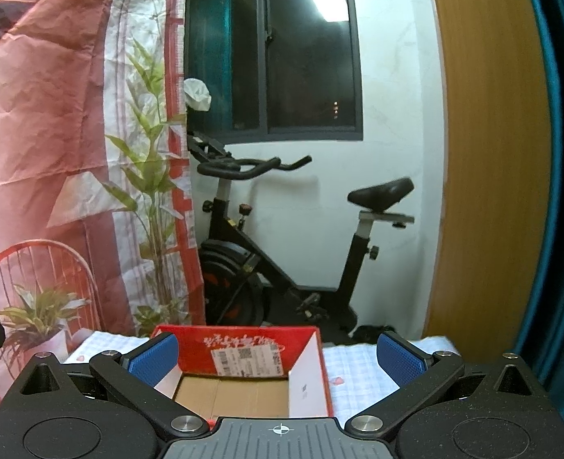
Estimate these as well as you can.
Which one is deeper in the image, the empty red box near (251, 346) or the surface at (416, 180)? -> surface at (416, 180)
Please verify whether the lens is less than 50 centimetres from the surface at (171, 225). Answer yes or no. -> no
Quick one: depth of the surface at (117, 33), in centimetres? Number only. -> 70.1
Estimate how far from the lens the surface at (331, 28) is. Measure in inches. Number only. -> 51.7
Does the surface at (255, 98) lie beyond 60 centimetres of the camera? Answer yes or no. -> yes
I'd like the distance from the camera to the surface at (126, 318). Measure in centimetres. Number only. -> 85.3
